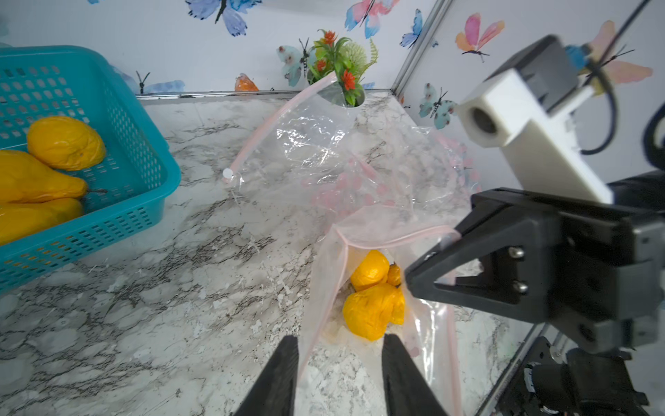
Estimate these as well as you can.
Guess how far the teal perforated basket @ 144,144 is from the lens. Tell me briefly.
The z-distance from the camera to the teal perforated basket @ 144,144 is 301 millimeters.
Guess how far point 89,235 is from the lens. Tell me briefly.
The z-distance from the camera to point 89,235 is 259 millimeters.
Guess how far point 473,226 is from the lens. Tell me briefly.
The z-distance from the camera to point 473,226 is 142 millimeters.
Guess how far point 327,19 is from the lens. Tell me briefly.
The z-distance from the camera to point 327,19 is 540 millimeters.
